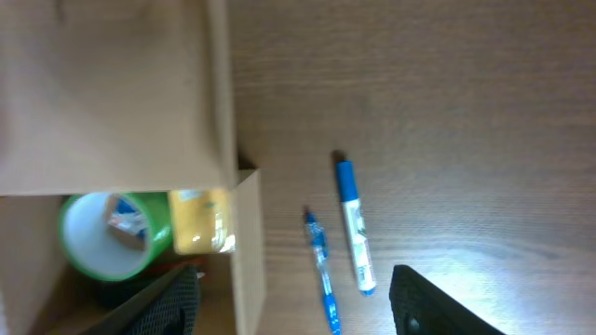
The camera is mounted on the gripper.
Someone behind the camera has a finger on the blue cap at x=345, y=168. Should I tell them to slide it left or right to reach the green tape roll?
left
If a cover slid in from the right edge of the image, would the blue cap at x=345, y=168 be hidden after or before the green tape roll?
before
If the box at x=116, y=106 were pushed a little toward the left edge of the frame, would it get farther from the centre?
yes
